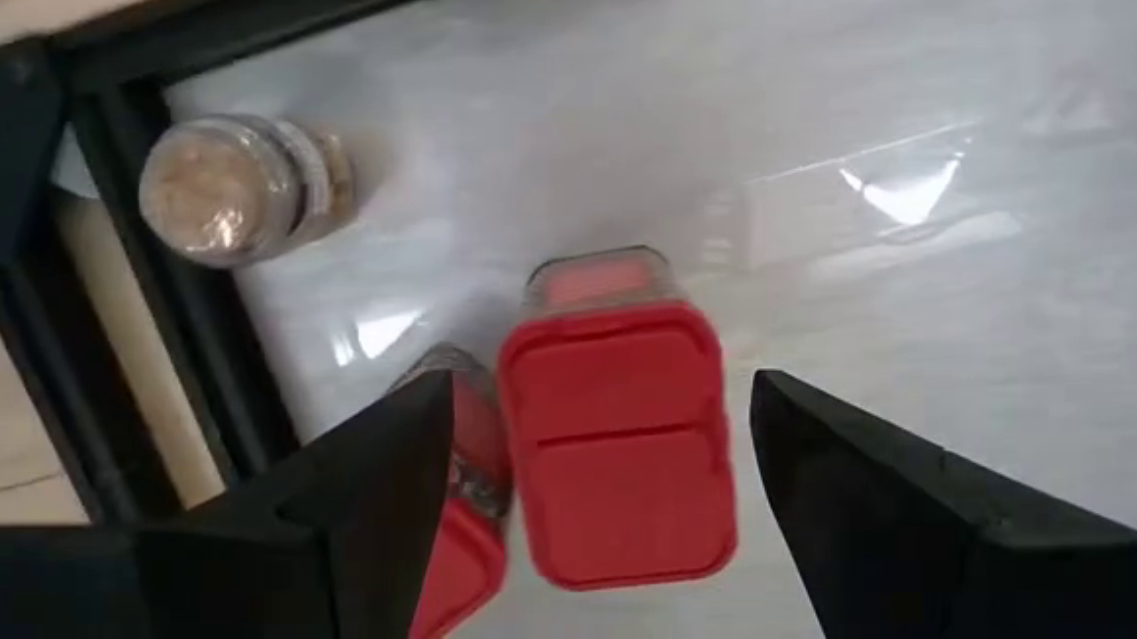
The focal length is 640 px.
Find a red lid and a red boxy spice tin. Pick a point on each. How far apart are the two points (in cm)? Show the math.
Red lid: pixel (465, 559), depth ≈ 14.4 cm
Red boxy spice tin: pixel (610, 357), depth ≈ 13.4 cm
Offset across the image ≈ 5.7 cm
Depth offset = 14.4 − 13.4 = 1.0 cm
Distance = √(offset across the image² + depth offset²) = √(5.7² + 1.0²) = 5.8 cm
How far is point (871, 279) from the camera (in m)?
0.21
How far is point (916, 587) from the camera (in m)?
0.07
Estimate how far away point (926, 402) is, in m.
0.21
